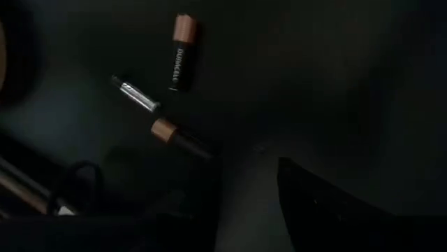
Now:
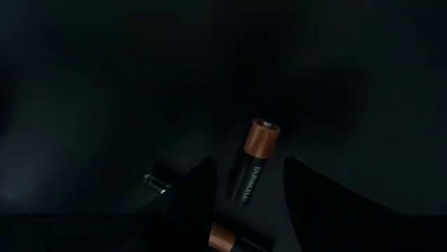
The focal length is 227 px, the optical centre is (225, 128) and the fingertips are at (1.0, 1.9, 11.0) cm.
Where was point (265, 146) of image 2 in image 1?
[186, 31]
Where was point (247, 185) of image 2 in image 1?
[174, 67]
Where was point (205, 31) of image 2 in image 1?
out of view
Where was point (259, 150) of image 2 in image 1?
[182, 35]
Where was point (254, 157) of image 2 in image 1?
[178, 41]
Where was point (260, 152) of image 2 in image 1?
[183, 36]
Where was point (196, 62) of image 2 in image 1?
out of view
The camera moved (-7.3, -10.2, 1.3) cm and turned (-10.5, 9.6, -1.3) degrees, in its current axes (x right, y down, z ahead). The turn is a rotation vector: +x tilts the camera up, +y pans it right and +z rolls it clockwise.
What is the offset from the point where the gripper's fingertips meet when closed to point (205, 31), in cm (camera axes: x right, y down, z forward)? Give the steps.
Match in image 1: out of view, so can't triangulate
Depth ≈ 10.1 cm
Right of the camera = (x − centre x) × depth ÷ focal length = (205 − 225) × 10.1 ÷ 227 = -0.9 cm
Down from the camera = (y − centre y) × depth ÷ focal length = (31 − 128) × 10.1 ÷ 227 = -4.3 cm
From the fingertips = (right, down, depth) − fingertips = (-0.9, -4.3, 10.1) − (1.0, 1.9, 11.0) = (-1.9, -6.2, -0.9) cm
If I closed now, would that point be between the fingertips? no
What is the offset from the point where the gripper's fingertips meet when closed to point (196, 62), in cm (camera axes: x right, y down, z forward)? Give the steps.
Match in image 1: out of view, so can't triangulate
Depth ≈ 10.6 cm
Right of the camera = (x − centre x) × depth ÷ focal length = (196 − 225) × 10.6 ÷ 227 = -1.4 cm
Down from the camera = (y − centre y) × depth ÷ focal length = (62 − 128) × 10.6 ÷ 227 = -3.1 cm
From the fingertips = (right, down, depth) − fingertips = (-1.4, -3.1, 10.6) − (1.0, 1.9, 11.0) = (-2.4, -5.0, -0.4) cm
If I closed now, would that point be between the fingertips? no
